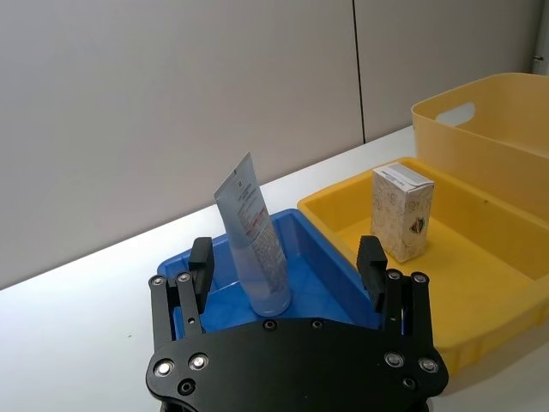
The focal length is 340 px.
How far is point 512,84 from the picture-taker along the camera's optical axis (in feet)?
1.645

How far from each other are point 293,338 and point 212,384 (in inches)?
1.17

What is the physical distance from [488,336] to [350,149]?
0.457 metres

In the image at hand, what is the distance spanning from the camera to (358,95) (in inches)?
23.14

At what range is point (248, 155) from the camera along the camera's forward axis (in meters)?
0.282

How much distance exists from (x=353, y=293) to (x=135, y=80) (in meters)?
0.357

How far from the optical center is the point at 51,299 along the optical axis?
423mm

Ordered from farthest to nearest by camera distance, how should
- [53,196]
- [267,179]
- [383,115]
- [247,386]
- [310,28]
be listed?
[383,115] → [267,179] → [310,28] → [53,196] → [247,386]

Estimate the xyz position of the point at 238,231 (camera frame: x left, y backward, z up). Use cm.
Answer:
(2.7, -25.8, -1.9)

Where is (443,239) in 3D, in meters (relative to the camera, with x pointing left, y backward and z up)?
(-0.204, -0.404, -0.040)

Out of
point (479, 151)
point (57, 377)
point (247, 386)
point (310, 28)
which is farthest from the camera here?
point (310, 28)

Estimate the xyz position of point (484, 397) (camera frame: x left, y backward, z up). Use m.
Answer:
(-0.163, -0.259, -0.148)

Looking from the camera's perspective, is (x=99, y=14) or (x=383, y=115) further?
(x=383, y=115)

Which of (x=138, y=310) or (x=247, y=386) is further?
(x=138, y=310)

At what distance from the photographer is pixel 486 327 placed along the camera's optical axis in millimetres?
236

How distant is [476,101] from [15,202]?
0.656 meters

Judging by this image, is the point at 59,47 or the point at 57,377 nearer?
the point at 57,377

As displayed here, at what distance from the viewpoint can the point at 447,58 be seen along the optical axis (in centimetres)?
64.8

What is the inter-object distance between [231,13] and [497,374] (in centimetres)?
47.9

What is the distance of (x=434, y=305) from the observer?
327 mm

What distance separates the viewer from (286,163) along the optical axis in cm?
58.9

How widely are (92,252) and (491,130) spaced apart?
0.643 meters

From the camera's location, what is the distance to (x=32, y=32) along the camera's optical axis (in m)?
0.351
